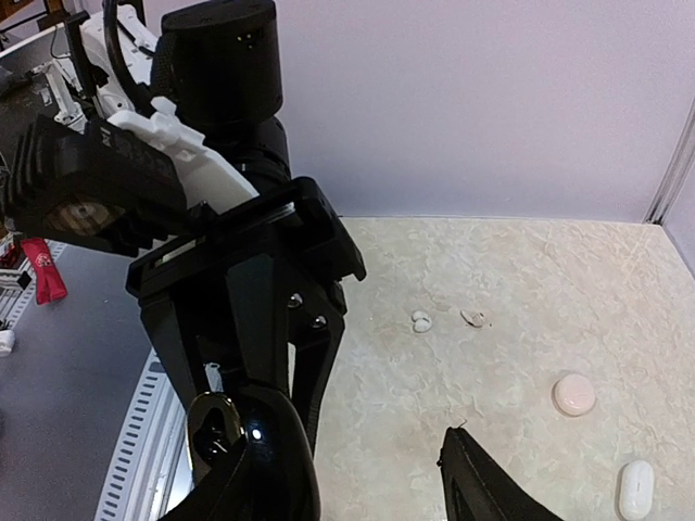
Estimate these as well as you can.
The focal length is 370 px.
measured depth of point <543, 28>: 39 cm.
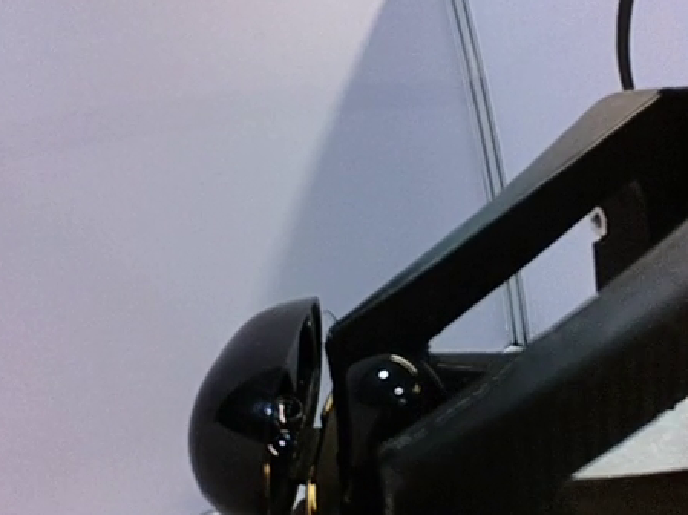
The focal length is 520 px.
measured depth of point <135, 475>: 57 cm.
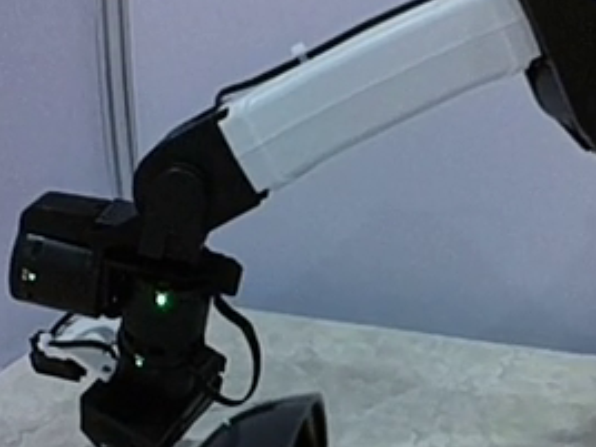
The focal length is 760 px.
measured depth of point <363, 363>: 73 cm.
